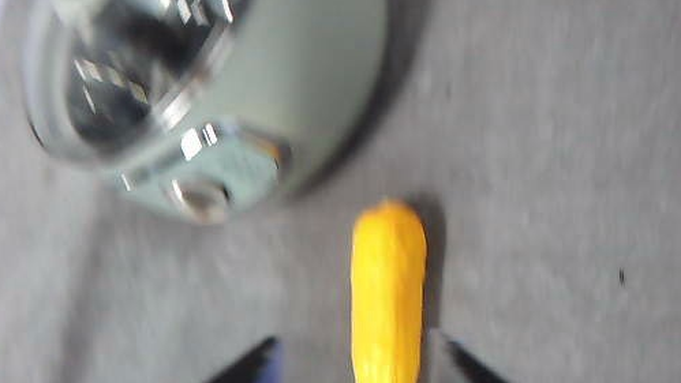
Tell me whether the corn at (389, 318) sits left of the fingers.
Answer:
no
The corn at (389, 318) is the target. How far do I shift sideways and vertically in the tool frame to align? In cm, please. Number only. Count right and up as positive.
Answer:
(1.4, -10.3)
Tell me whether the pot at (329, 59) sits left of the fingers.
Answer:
yes
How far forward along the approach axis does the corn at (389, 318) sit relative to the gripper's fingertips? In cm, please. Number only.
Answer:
19.8
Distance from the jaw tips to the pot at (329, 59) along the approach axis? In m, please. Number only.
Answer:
0.271
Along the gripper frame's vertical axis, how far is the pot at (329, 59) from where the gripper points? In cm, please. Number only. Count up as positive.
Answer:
3.6
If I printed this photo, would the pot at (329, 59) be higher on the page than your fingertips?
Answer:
yes
